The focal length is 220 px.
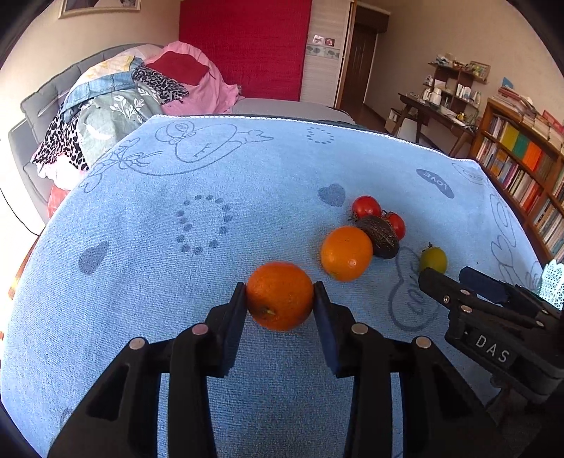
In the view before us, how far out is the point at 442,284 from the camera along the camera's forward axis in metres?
0.110

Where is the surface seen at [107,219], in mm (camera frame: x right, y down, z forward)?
(-166, -13, 160)

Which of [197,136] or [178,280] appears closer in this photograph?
[178,280]

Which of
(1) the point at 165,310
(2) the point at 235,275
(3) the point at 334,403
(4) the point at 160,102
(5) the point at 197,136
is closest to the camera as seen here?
(3) the point at 334,403

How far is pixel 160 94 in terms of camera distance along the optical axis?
0.756 metres

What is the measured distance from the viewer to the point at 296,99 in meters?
2.538

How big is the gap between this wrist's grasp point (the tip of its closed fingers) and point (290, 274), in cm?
2.5

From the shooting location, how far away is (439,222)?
213 millimetres

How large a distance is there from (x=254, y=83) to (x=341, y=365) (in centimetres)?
305.9

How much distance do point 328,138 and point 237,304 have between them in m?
0.314

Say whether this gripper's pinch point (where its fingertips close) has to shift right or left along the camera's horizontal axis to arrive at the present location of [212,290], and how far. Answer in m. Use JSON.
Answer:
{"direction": "left", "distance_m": 0.044}

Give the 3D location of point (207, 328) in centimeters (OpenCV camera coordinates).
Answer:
(-2.8, 3.7, 7.5)

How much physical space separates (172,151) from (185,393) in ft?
0.902

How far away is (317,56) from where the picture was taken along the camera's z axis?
7.527ft

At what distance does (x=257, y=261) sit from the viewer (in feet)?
0.507

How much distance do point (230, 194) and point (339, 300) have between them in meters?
0.134

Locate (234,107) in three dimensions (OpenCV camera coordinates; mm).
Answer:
(-374, -1046, 1566)

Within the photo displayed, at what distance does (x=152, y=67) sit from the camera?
3.095ft

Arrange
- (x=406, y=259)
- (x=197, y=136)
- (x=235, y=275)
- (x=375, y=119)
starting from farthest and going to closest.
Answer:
(x=375, y=119), (x=197, y=136), (x=406, y=259), (x=235, y=275)

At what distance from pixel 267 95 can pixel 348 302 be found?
299.1 cm

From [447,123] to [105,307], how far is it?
6.799ft

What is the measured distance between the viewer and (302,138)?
1.011 feet

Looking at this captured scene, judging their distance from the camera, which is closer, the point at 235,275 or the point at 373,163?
the point at 235,275

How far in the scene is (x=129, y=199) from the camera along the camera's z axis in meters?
0.180

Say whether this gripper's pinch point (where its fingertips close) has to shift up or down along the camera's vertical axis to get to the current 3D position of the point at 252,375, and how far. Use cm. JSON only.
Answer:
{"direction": "down", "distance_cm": 4.6}

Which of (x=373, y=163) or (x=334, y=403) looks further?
(x=373, y=163)

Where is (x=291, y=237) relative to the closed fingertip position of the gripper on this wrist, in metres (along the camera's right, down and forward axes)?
(0.009, -0.031, 0.043)
